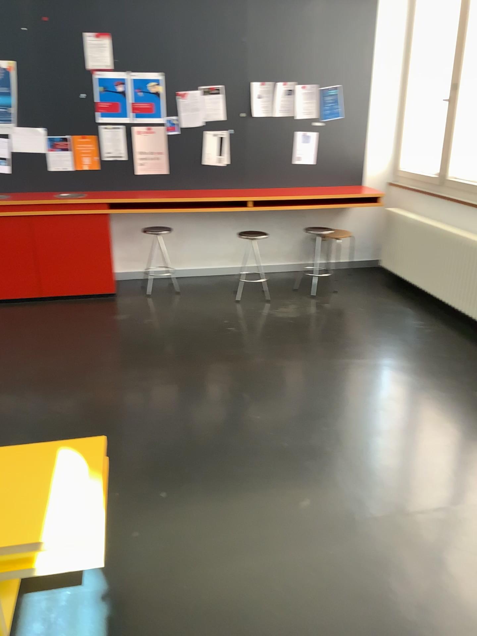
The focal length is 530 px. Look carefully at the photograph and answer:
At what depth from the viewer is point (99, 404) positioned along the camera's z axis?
306 cm

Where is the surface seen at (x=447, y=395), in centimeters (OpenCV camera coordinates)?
(126, 50, 318)

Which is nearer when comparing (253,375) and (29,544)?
(29,544)

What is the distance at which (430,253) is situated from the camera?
461 cm

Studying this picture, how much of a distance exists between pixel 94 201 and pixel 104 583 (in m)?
3.41

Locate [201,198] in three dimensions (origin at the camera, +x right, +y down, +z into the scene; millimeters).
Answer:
(-327, -1011, 4773)

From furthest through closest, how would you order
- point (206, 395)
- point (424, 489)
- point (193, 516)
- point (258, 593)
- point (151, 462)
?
point (206, 395) > point (151, 462) > point (424, 489) > point (193, 516) > point (258, 593)

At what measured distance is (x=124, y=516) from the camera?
220 cm

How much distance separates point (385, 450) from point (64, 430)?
1.66m

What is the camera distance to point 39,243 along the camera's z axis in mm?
4617

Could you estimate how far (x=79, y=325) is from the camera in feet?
13.7

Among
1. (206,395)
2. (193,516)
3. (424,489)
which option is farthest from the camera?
(206,395)

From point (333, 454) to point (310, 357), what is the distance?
1.11 meters

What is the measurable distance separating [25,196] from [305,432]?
10.6 ft

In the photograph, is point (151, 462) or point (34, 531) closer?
point (34, 531)

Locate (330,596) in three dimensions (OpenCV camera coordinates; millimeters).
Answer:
(322, 989, 1837)

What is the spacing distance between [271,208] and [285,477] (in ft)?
9.93

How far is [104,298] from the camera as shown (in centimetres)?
482

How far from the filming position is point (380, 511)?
2.23 m

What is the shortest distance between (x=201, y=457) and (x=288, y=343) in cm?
149

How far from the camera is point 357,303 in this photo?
472 centimetres

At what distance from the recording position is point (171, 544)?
2.06m

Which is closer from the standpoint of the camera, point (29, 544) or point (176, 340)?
point (29, 544)
